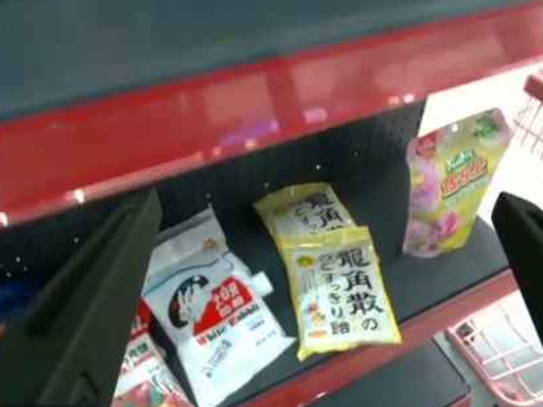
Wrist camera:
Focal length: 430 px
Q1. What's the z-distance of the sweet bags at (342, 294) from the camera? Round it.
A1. 22 in

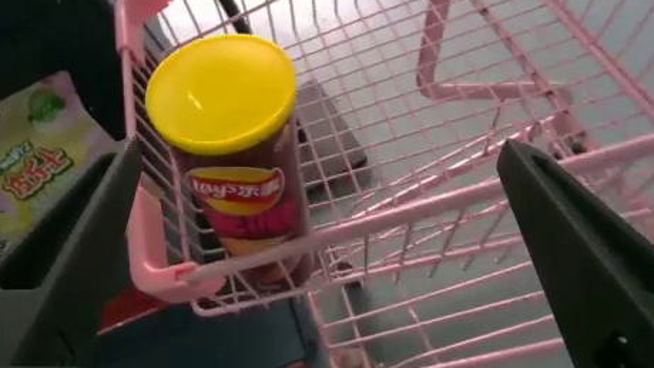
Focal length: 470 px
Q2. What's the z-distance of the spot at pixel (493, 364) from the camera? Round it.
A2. 35 in

